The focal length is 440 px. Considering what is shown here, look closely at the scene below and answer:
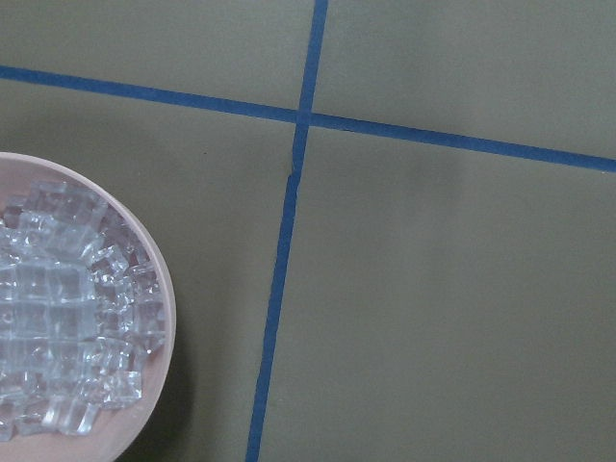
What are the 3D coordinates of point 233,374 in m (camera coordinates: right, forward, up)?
(-0.060, 0.351, -0.115)

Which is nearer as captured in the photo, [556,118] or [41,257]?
[41,257]

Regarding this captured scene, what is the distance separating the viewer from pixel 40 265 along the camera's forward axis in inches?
11.32

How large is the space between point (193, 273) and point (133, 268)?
57 millimetres

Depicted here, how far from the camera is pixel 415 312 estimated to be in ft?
1.160

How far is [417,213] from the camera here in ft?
1.154

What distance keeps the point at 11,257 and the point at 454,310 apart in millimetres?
320

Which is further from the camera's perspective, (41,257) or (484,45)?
(484,45)

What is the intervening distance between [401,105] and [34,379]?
325 millimetres

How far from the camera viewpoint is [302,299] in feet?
1.153

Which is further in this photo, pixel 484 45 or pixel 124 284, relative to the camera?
pixel 484 45

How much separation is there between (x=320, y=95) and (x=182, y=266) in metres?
0.172

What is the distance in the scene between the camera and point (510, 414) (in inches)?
14.01

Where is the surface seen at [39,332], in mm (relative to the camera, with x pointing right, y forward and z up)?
(-175, 288, -67)

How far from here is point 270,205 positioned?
34.9 cm

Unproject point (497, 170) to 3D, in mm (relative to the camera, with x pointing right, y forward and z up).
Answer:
(149, 352, 46)

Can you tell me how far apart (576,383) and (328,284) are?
21.5 centimetres

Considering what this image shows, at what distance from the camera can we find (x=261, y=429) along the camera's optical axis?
13.88 inches

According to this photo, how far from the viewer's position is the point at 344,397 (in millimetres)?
354

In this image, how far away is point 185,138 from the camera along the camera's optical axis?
347 millimetres

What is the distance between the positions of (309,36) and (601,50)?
23.2 centimetres
